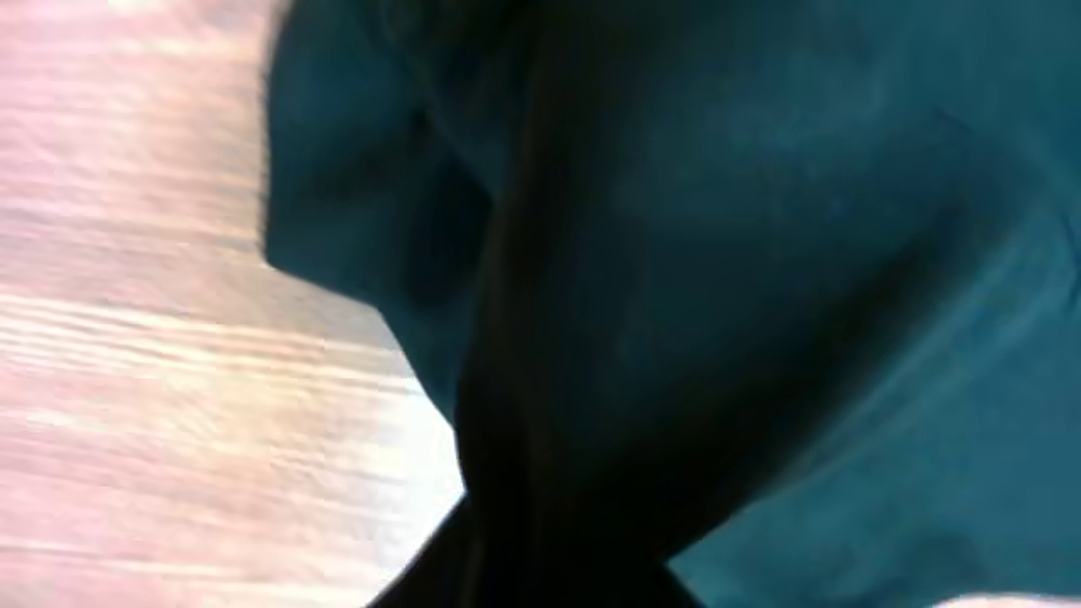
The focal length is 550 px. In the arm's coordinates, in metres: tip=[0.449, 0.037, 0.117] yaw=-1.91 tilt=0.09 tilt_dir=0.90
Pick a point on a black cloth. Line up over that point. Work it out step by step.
Black cloth: at (710, 254)
Where the gripper would land: (568, 271)
Gap right in the image ≈ 0.050 m
Gap up in the image ≈ 0.006 m
Image right, in the arm's axes = (cos(yaw), sin(yaw)) = (cos(-1.91), sin(-1.91)) = (-0.333, -0.943)
Image up, in the arm's axes = (-sin(yaw), cos(yaw)) = (0.943, -0.333)
Move = gap right · image right + gap up · image up = 0.050 · (-0.333, -0.943) + 0.006 · (0.943, -0.333) = (-0.011, -0.049) m
Target = tip + move = (0.449, 0.037) + (-0.011, -0.049) = (0.438, -0.012) m
Distance to move = √((-0.011)² + (-0.049)²) = 0.050 m
Lined up before moving (within 0.02 m)? 0.050 ≥ 0.02, so no
